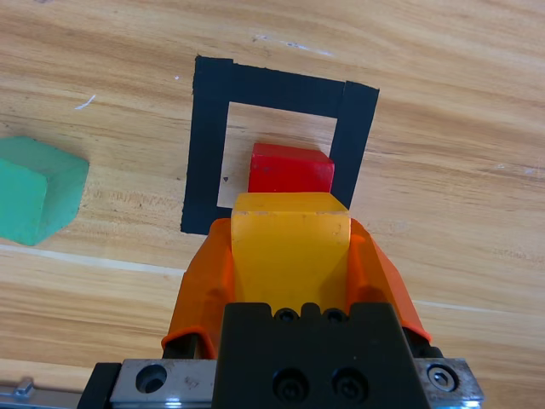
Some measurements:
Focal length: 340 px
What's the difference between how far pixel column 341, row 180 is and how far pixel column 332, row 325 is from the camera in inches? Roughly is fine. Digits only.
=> 5
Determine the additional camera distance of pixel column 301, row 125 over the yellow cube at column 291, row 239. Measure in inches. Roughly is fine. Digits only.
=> 3
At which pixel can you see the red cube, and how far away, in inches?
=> column 291, row 167, 6 in
